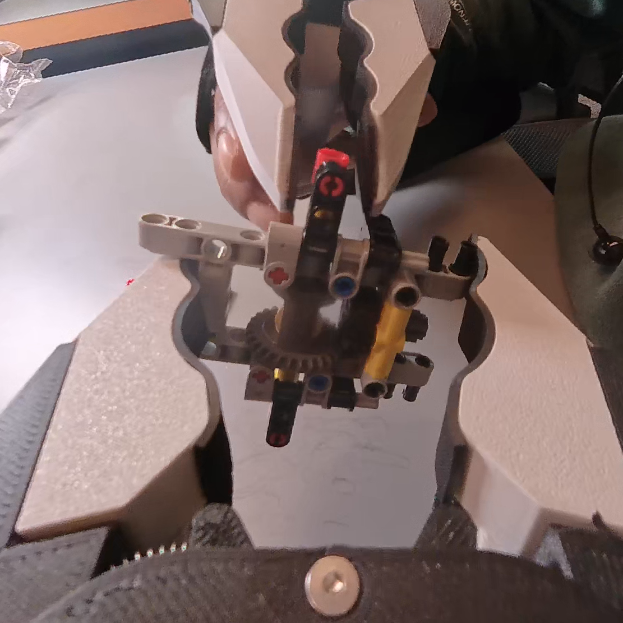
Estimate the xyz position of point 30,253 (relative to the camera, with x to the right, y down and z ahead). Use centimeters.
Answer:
(-19.3, -4.2, 32.0)

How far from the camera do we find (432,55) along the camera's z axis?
0.139 meters

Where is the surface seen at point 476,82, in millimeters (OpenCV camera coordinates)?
(118, -165, 304)

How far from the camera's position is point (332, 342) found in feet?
0.412

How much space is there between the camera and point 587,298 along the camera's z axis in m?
0.202

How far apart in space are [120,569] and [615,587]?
0.190ft

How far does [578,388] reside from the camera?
79 mm

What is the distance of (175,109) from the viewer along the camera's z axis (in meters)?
0.451

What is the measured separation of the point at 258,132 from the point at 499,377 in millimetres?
83

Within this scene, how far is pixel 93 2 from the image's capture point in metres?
0.560

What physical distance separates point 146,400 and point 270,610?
0.041 meters

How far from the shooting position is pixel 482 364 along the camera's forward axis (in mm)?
84

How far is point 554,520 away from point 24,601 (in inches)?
2.61

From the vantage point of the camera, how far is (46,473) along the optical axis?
7.0 centimetres

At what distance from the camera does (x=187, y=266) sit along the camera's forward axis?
0.117m

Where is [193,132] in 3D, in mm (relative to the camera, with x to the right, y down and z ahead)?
(-107, -167, 409)
